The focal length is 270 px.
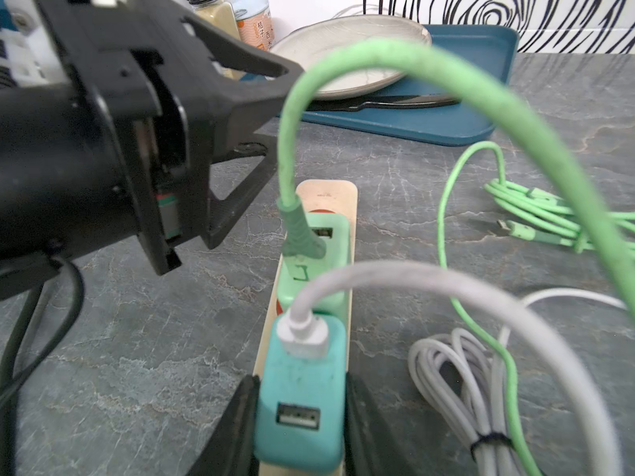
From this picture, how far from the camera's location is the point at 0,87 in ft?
0.320

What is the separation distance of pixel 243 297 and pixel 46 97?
0.138 m

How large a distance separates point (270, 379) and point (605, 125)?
1.071ft

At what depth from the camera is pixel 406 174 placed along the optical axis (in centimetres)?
23.6

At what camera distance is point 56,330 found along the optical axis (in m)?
0.187

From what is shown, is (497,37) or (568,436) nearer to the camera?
(568,436)

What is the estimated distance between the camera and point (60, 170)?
2.98 inches

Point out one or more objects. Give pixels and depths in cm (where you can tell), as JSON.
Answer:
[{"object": "white cable", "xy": [462, 288]}, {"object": "teal adapter", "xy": [298, 432], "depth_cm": 7.2}, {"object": "beige power strip", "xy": [324, 191]}, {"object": "mint adapter", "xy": [314, 263]}]

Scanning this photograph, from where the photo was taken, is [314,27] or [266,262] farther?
[314,27]

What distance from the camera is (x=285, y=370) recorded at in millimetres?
78

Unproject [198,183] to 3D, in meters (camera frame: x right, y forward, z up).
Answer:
(-0.045, 0.097, 0.019)

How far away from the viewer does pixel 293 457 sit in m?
0.071

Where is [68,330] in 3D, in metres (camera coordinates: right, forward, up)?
(-0.186, 0.186, -0.064)

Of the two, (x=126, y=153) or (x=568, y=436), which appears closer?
(x=126, y=153)

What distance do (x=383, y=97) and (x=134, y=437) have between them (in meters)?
0.337

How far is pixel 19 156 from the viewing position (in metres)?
0.070

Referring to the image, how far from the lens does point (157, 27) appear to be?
0.077m

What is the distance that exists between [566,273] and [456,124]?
0.150 metres
